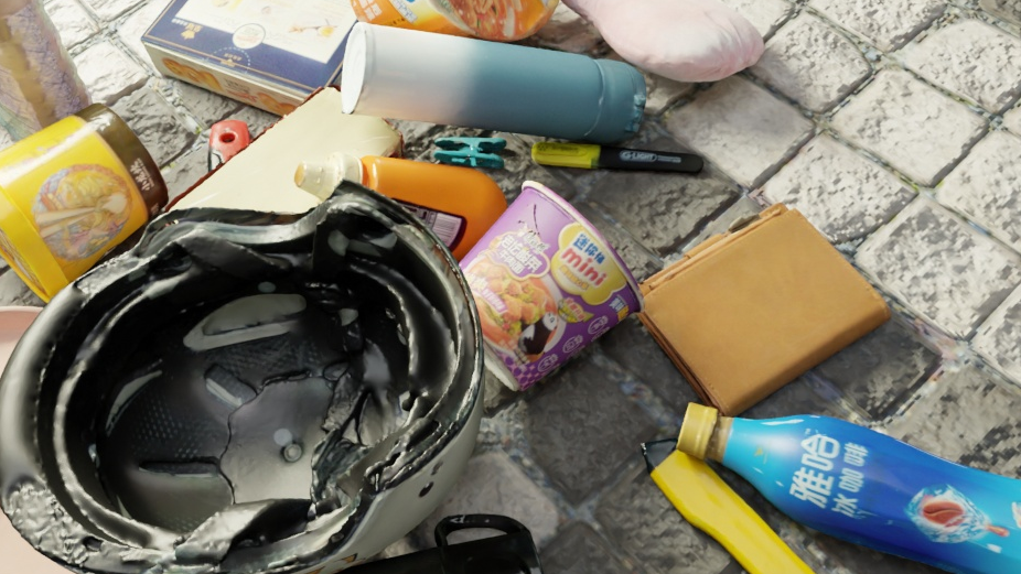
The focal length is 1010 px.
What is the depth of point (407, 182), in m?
0.647
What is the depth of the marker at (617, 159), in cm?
74.3
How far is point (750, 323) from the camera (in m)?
0.641
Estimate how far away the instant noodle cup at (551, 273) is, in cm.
64.4
